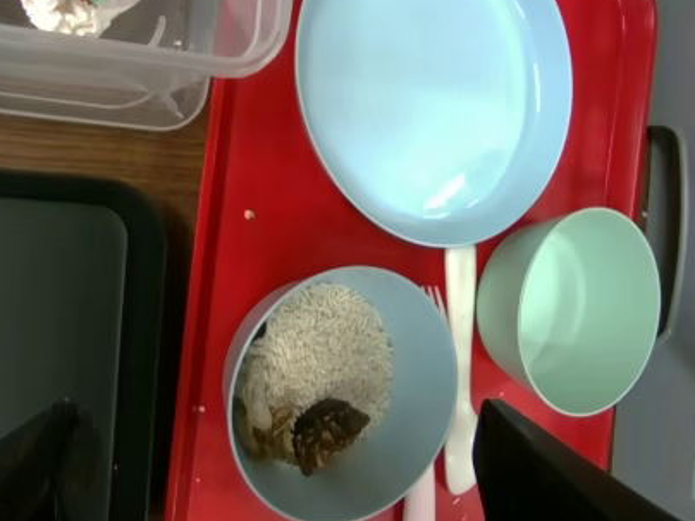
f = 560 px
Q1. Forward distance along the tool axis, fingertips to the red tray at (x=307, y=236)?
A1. approximately 7.5 in

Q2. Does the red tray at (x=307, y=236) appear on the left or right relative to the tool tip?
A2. right

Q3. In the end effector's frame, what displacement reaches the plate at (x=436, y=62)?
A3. right 3.4 in / up 0.7 in / forward 10.2 in

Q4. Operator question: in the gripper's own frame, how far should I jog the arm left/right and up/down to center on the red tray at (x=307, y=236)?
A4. right 0.4 in / down 2.3 in

